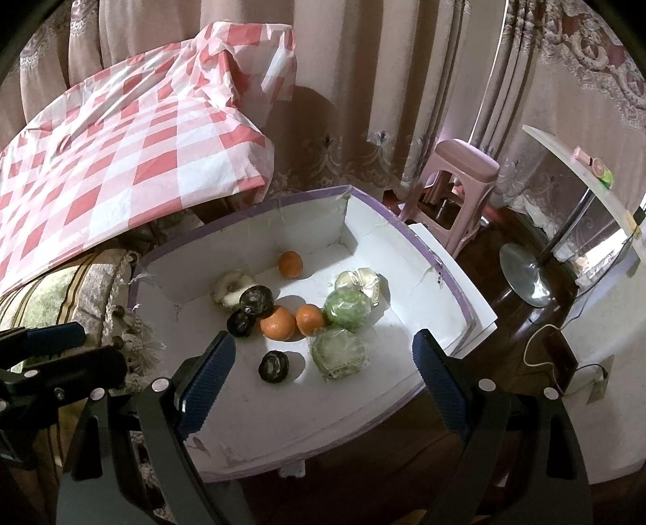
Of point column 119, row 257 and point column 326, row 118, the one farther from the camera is point column 326, row 118.
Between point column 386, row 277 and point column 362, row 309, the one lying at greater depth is point column 386, row 277.
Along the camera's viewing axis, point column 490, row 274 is 1049 mm out.
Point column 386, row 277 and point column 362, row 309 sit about 72 mm from each other.
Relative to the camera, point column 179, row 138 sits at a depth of 259 mm.
